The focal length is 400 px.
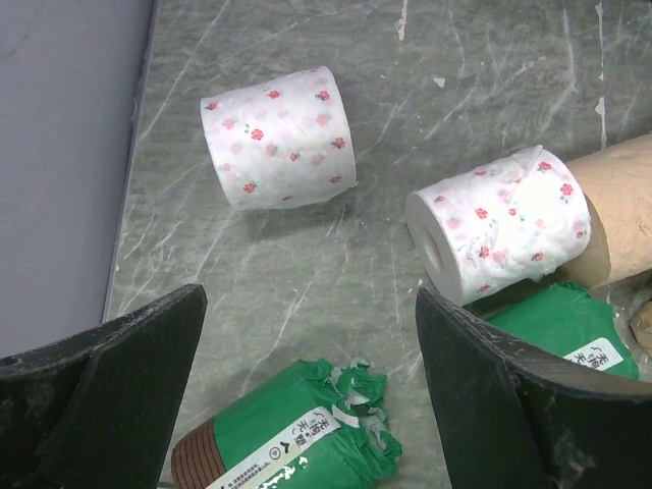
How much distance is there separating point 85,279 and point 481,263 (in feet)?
1.211

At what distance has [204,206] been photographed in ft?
1.363

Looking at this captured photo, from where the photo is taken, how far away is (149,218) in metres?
0.414

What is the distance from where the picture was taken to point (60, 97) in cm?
33.7

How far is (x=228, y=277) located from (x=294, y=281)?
6.7 cm

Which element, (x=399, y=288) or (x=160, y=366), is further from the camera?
(x=399, y=288)

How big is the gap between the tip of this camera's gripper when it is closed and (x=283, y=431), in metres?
0.177

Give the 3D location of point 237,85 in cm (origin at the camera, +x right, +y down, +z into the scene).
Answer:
(-9.5, -17.8, 43.6)

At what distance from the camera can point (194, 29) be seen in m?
0.446

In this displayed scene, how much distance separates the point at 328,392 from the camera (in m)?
0.307

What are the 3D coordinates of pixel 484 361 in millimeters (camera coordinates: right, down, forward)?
(35, 25, 88)

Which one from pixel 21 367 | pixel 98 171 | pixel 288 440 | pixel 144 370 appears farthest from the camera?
pixel 98 171

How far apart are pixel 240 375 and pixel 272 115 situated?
0.245 meters

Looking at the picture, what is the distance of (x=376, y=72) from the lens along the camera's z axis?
438 mm

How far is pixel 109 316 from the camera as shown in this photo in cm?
39.9

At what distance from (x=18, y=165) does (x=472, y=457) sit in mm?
355

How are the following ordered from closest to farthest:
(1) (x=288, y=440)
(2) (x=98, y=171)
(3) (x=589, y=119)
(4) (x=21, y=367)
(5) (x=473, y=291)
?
(4) (x=21, y=367) < (1) (x=288, y=440) < (5) (x=473, y=291) < (2) (x=98, y=171) < (3) (x=589, y=119)

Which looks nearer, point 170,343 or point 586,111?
point 170,343

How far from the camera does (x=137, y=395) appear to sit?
0.319 feet

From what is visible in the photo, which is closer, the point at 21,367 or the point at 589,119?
the point at 21,367

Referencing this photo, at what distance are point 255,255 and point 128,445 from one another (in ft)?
1.041

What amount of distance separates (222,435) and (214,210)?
218 mm

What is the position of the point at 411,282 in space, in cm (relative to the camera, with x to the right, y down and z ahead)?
(8.7, 3.6, 40.3)

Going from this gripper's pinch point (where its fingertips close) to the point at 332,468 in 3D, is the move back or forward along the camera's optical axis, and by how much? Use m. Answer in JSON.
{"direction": "forward", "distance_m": 0.127}

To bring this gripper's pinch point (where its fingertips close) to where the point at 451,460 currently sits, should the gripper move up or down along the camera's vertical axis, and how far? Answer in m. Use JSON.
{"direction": "down", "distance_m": 0.040}

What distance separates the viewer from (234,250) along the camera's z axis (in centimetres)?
40.8

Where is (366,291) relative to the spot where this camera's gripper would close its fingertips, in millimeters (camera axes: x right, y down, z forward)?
(40, 26, 253)
